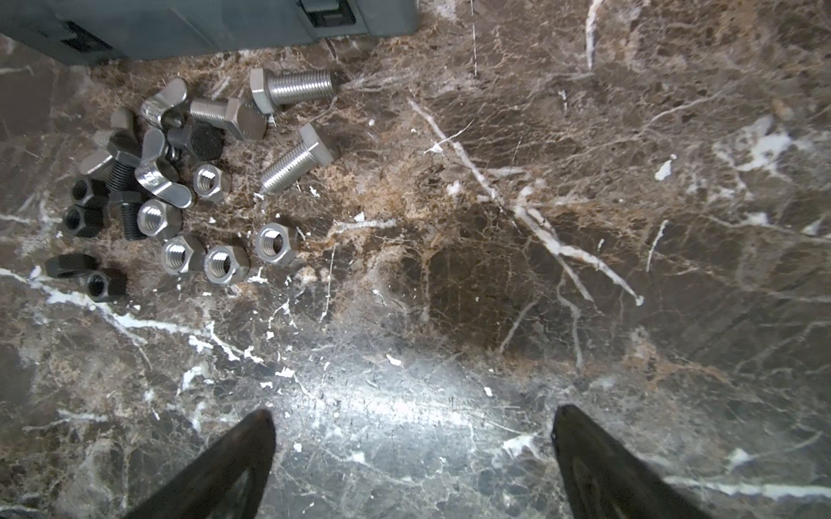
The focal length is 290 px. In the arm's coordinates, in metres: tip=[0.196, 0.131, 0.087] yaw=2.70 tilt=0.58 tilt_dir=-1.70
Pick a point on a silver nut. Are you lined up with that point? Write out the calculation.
Silver nut: at (226, 260)
Going straight down, the gripper lands at: (441, 361)
Gap right in the image: about -0.151 m
Gap up in the image: about 0.057 m
Image right, in the arm's axes = (cos(yaw), sin(yaw)) = (cos(2.70), sin(2.70)) = (-0.904, 0.427)
Image up, in the arm's axes = (-sin(yaw), cos(yaw)) = (-0.427, -0.904)
Move = gap right * image right + gap up * image up = -0.151 * (-0.904, 0.427) + 0.057 * (-0.427, -0.904) = (0.112, -0.116) m
New position = tip + move = (0.196, 0.131) + (0.112, -0.116) = (0.308, 0.015) m
Distance to move = sqrt(0.112^2 + (-0.116)^2) = 0.161 m
Lined up (within 0.02 m)? 0.161 >= 0.02, so no
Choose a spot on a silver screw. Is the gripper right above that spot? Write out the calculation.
Silver screw: at (316, 150)
Going straight down, the gripper lands at: (441, 361)
Gap right in the image: about -0.071 m
Gap up in the image: about 0.116 m
Image right, in the arm's axes = (cos(yaw), sin(yaw)) = (cos(2.70), sin(2.70)) = (-0.904, 0.427)
Image up, in the arm's axes = (-sin(yaw), cos(yaw)) = (-0.427, -0.904)
Move = gap right * image right + gap up * image up = -0.071 * (-0.904, 0.427) + 0.116 * (-0.427, -0.904) = (0.015, -0.135) m
New position = tip + move = (0.196, 0.131) + (0.015, -0.135) = (0.211, -0.004) m
Distance to move = sqrt(0.015^2 + (-0.135)^2) = 0.136 m
Lined up (within 0.02 m)? 0.136 >= 0.02, so no
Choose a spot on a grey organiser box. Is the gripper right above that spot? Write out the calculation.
Grey organiser box: at (79, 31)
Going straight down, the gripper lands at: (441, 361)
Gap right in the image: about -0.239 m
Gap up in the image: about 0.198 m
Image right, in the arm's axes = (cos(yaw), sin(yaw)) = (cos(2.70), sin(2.70)) = (-0.904, 0.427)
Image up, in the arm's axes = (-sin(yaw), cos(yaw)) = (-0.427, -0.904)
Move = gap right * image right + gap up * image up = -0.239 * (-0.904, 0.427) + 0.198 * (-0.427, -0.904) = (0.132, -0.281) m
New position = tip + move = (0.196, 0.131) + (0.132, -0.281) = (0.328, -0.150) m
Distance to move = sqrt(0.132^2 + (-0.281)^2) = 0.310 m
Lined up (within 0.02 m)? 0.310 >= 0.02, so no
